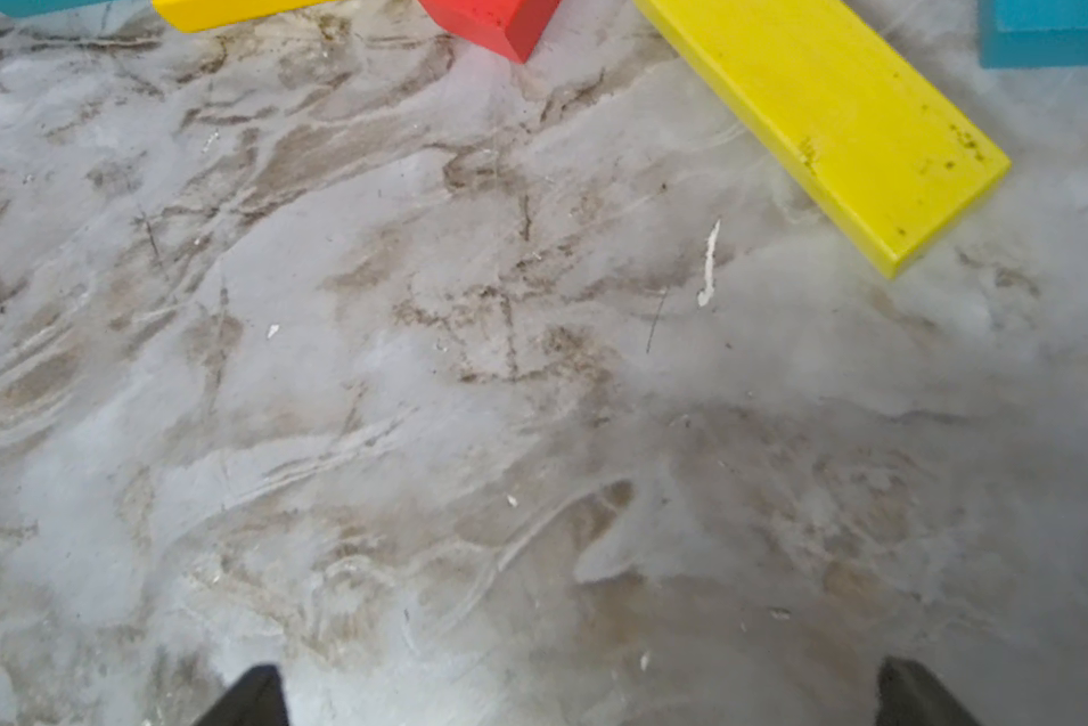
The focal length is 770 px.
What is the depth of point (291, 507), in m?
0.18
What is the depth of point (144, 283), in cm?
20.9
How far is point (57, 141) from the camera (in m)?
0.23
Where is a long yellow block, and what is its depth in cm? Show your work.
Position in the image: (878, 146)
Opposite edges: (752, 130), (865, 24)
Size in pixels = sqrt((865 - 752)^2 + (130 - 24)^2) = 155 px
Real size: about 3.1 cm
Distance = focal length * real size / size in pixels = 770 * 3.1 / 155 = 15.4 cm
